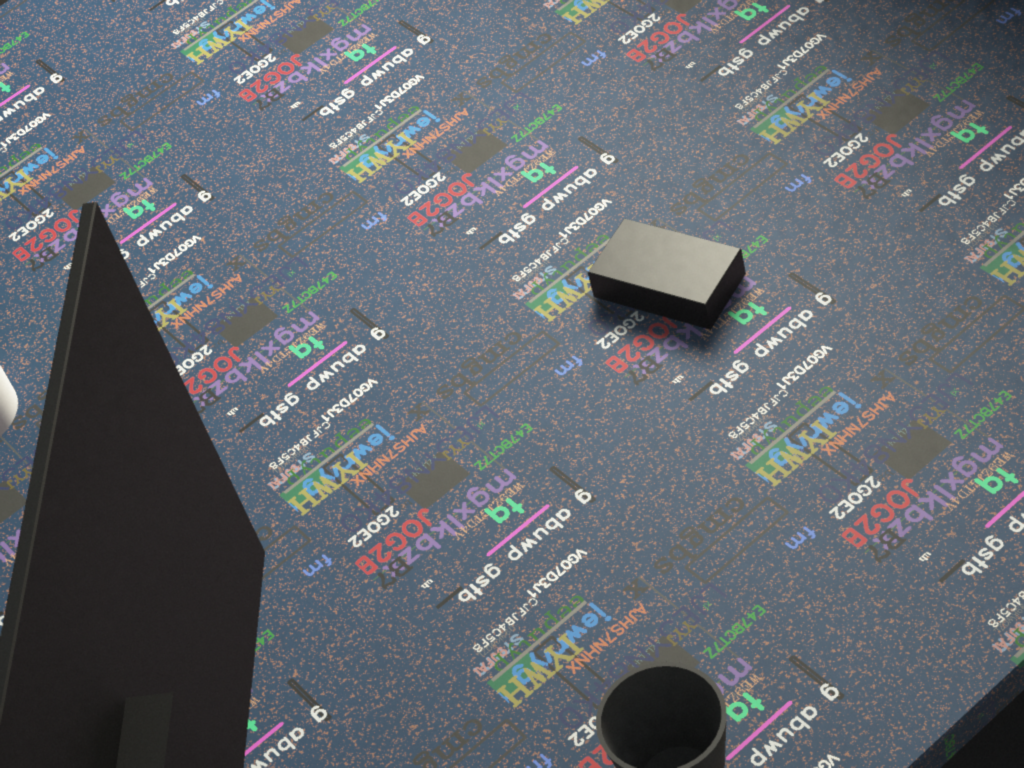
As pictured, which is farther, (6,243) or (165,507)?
(6,243)

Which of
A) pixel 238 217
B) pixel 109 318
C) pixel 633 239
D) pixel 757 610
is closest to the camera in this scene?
pixel 109 318

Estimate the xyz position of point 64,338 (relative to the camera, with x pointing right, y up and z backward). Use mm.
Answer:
(-225, 23, -1121)

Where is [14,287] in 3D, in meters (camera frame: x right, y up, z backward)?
(-0.394, 0.076, -1.766)

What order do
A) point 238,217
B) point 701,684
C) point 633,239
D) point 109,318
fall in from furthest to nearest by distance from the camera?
point 238,217 > point 633,239 > point 701,684 > point 109,318

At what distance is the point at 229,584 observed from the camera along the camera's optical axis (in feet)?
4.38

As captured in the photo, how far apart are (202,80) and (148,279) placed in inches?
9.02

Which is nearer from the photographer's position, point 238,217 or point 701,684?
point 701,684

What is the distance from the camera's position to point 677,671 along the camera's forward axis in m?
1.32

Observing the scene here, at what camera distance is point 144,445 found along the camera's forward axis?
1212 mm

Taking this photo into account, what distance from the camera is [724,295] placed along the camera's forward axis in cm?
159.1

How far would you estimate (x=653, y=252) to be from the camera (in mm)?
1610

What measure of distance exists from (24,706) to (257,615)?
1.271ft

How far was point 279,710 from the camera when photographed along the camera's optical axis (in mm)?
1449

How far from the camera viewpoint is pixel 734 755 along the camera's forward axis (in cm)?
135.9

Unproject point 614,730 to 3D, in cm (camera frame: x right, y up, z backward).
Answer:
(6.1, -20.6, -132.4)

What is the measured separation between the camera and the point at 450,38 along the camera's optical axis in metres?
1.86

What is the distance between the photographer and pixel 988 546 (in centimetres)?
142.1

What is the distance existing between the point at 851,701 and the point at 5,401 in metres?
0.68

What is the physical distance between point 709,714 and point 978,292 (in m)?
0.41

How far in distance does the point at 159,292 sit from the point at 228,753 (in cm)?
53.4

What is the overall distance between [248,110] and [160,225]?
5.40 inches

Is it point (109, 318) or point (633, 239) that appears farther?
point (633, 239)
